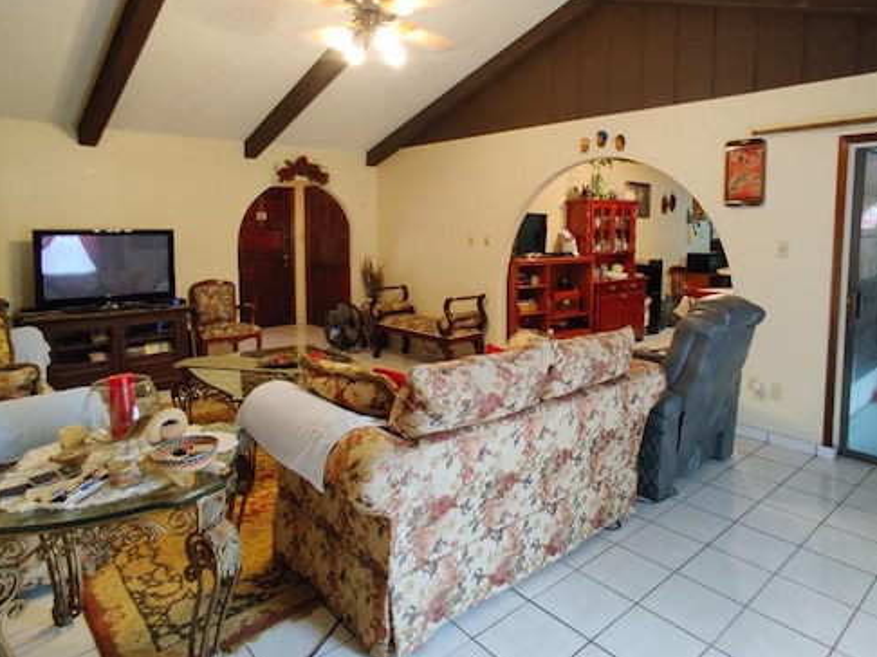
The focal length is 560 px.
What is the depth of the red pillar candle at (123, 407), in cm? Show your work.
Edges: (121, 373), (123, 438)
Physical span ≈ 22.4 cm
Span in the image = √((123 - 121)² + (438 - 373)²) = 65 px
Distance from the camera = focal length × physical span / span in the image = 560 × 22.4 / 65 = 193.0 cm
